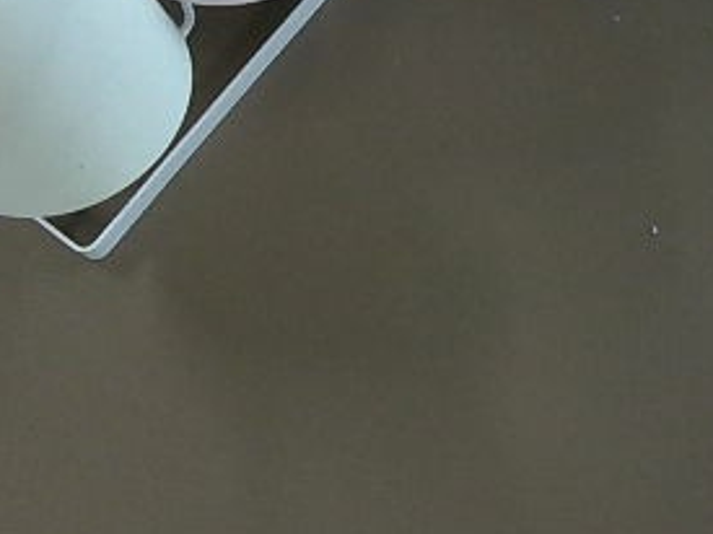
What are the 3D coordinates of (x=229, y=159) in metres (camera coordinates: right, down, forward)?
(-0.043, -0.037, 0.415)

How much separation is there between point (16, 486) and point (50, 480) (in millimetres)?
11

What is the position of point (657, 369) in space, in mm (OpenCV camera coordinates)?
(98, 33, 392)

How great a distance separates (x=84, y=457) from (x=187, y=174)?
9.7 centimetres

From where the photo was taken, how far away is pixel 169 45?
320mm

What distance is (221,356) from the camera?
403 millimetres

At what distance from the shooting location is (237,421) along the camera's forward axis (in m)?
0.399

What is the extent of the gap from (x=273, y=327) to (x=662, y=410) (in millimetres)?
129

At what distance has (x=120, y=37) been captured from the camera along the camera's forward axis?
0.294m

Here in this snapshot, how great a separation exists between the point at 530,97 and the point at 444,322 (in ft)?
0.274

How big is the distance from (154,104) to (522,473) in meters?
0.168

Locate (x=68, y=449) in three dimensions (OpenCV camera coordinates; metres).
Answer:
(-0.091, 0.057, 0.401)

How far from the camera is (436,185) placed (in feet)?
1.339

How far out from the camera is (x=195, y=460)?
39.8 cm

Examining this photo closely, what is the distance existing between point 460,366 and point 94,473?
120 millimetres

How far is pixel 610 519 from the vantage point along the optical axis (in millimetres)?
386

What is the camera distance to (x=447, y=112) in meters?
0.412

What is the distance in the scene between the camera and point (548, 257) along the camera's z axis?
15.80 inches
